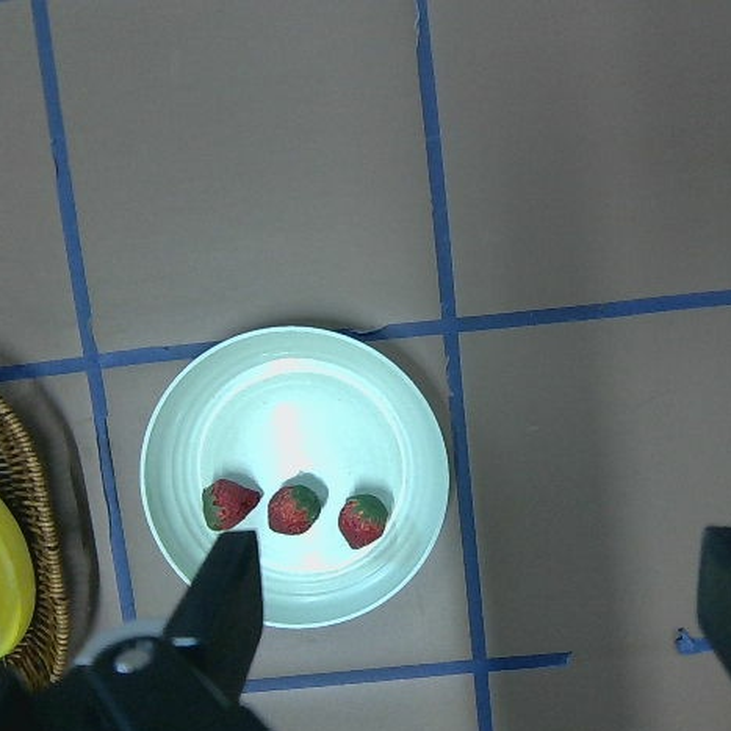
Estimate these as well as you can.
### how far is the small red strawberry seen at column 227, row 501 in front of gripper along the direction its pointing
28.6 cm forward.

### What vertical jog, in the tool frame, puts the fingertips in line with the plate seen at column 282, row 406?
Move the gripper 5.0 cm down.

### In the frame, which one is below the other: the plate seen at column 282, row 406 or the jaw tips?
The jaw tips appear below the plate seen at column 282, row 406 in the frame.

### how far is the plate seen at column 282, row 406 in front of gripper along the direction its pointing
31.5 cm forward.

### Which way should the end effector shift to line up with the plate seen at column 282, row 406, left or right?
For the plate seen at column 282, row 406, it's left.

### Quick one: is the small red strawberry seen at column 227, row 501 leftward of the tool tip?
Yep

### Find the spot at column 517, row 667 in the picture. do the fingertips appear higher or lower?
The fingertips are higher in the picture.

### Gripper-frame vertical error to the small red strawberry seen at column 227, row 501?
Move the gripper 10.5 cm down.

